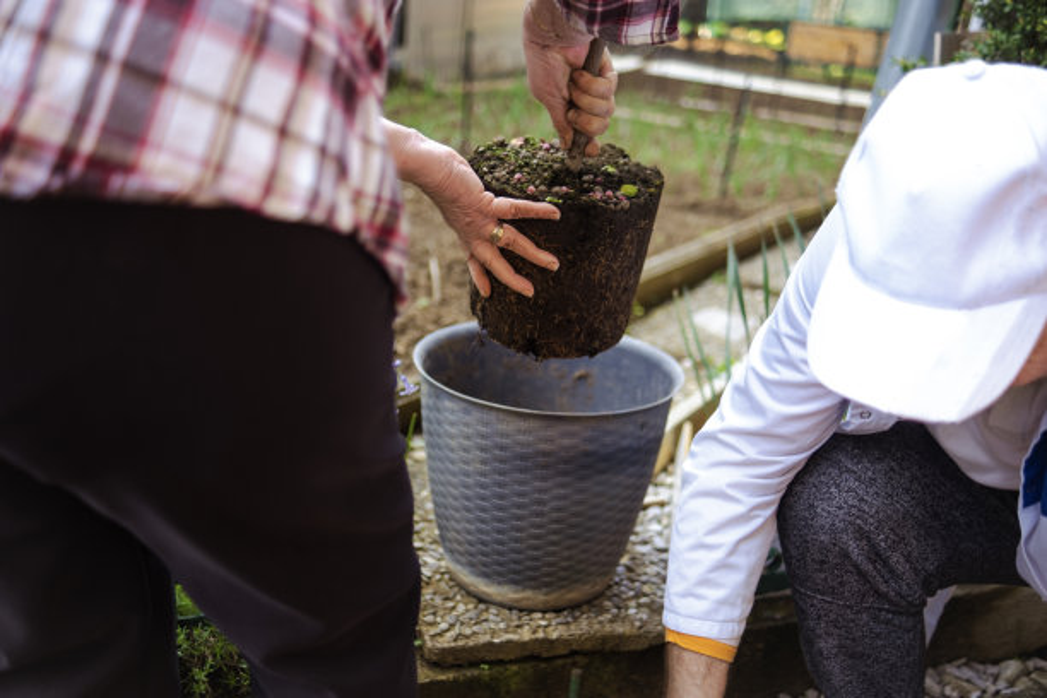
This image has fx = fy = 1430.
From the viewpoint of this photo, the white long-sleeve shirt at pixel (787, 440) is 1.3 m away.
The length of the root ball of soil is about 0.2 m.
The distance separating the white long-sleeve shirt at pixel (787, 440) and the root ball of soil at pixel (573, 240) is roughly 0.3 m.
